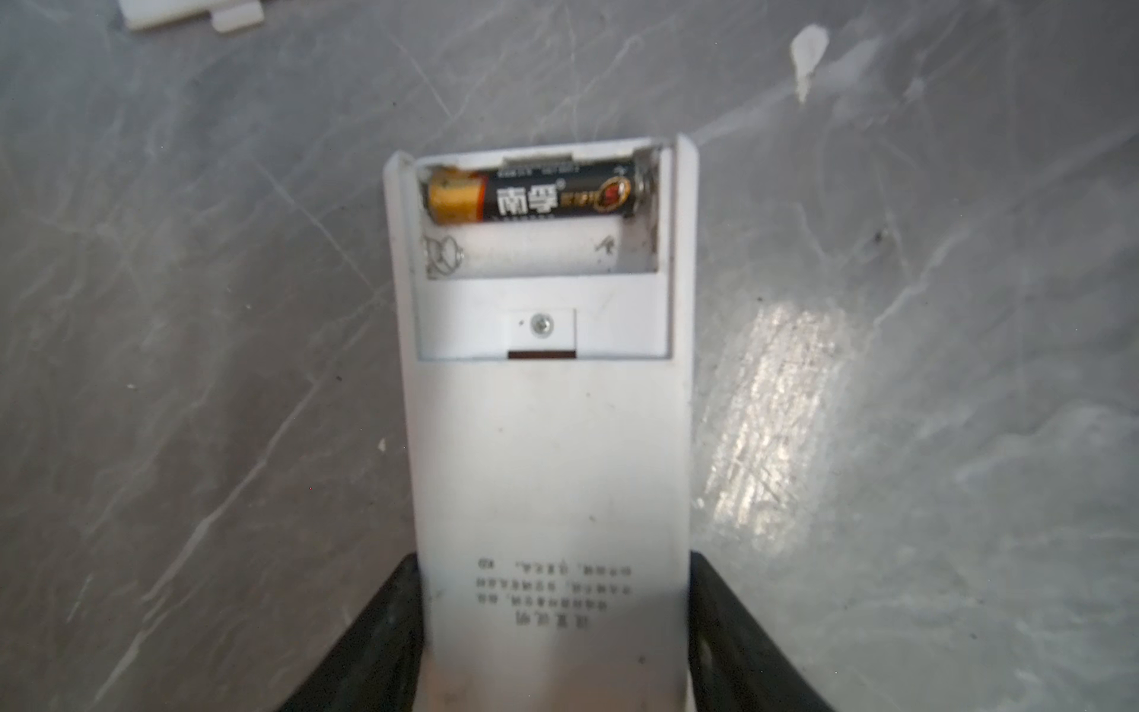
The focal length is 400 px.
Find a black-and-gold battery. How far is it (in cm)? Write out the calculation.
Position in the image: (567, 188)
Opposite edges: (424, 196), (645, 186)
Span in the image = sqrt((645 - 424)^2 + (196 - 186)^2) = 221 px
Physical span: about 4.5 cm
Depth = focal length * physical span / span in the image = 400 * 4.5 / 221 = 8.1 cm
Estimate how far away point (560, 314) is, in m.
0.079
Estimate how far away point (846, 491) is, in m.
0.094
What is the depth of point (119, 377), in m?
0.107
